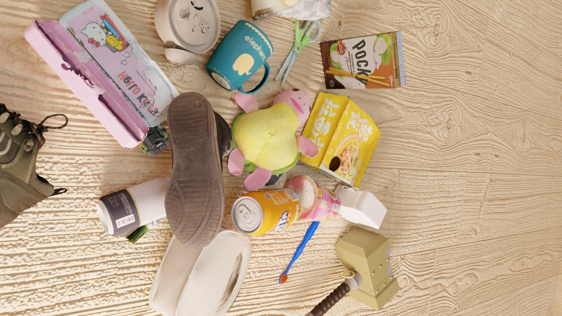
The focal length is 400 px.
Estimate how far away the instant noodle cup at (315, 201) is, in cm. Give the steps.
Opposite edges: (284, 186), (339, 211)
Real size ≈ 13.0 cm
Apparent size = sqrt((339 - 284)^2 + (211 - 186)^2) = 60 px
Depth = focal length * real size / apparent size = 400 * 13.0 / 60 = 86.7 cm
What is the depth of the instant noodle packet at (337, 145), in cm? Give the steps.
Opposite edges: (348, 97), (317, 171)
Real size ≈ 18.2 cm
Apparent size = sqrt((348 - 317)^2 + (171 - 97)^2) = 80 px
Depth = focal length * real size / apparent size = 400 * 18.2 / 80 = 91.0 cm
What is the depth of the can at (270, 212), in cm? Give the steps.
Opposite edges: (232, 220), (299, 200)
Real size ≈ 13.3 cm
Apparent size = sqrt((299 - 232)^2 + (220 - 200)^2) = 70 px
Depth = focal length * real size / apparent size = 400 * 13.3 / 70 = 76.0 cm
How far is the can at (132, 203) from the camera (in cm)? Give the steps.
Opposite edges: (96, 211), (167, 186)
Real size ≈ 12.0 cm
Apparent size = sqrt((167 - 96)^2 + (211 - 186)^2) = 75 px
Depth = focal length * real size / apparent size = 400 * 12.0 / 75 = 64.0 cm
